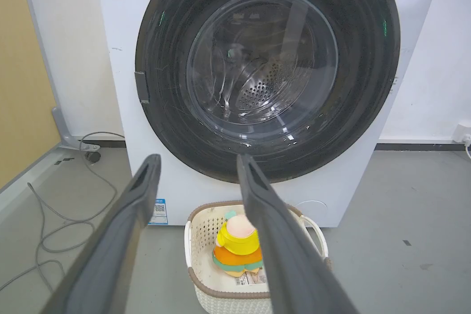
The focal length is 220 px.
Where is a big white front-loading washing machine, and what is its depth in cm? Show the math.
Position in the image: (257, 74)
Opposite edges: (119, 109), (389, 109)
Size in pixels = 389 - 119 = 270 px
Real size ≈ 60.4 cm
Distance = focal length * real size / size in pixels = 220 * 60.4 / 270 = 49.2 cm
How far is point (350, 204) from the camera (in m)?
0.801
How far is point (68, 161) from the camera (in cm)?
109.4
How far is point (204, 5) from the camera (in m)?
0.380
